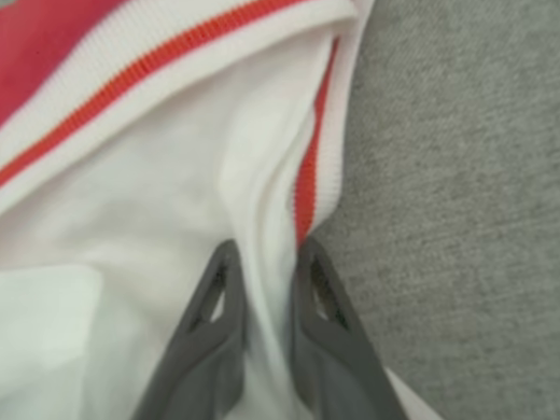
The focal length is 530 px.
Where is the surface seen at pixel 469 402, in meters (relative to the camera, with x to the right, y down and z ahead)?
(0.034, 0.035, 0.099)

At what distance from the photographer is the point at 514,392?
9.7 centimetres

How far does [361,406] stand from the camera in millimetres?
66

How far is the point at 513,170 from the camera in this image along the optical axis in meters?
0.102

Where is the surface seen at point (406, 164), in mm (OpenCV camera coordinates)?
(25, -9, 106)

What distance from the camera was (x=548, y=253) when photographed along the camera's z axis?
99 mm

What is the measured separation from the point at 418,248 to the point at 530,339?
25 millimetres

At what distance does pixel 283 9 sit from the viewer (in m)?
0.085

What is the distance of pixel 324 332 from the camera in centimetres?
7.7

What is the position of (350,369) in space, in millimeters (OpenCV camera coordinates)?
(9, 21, 70)

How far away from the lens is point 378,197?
0.106 meters

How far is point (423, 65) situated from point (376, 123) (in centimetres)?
1.5

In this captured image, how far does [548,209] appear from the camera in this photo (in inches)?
3.93

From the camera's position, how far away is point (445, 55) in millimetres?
107
